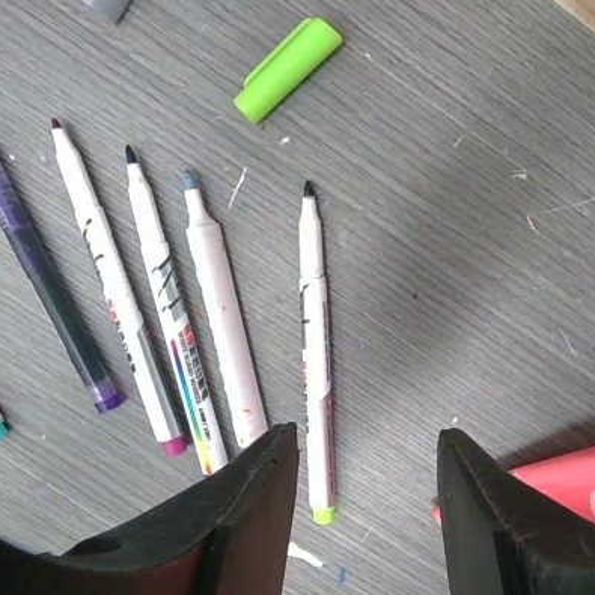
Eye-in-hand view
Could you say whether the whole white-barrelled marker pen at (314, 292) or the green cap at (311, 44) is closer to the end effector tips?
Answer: whole white-barrelled marker pen
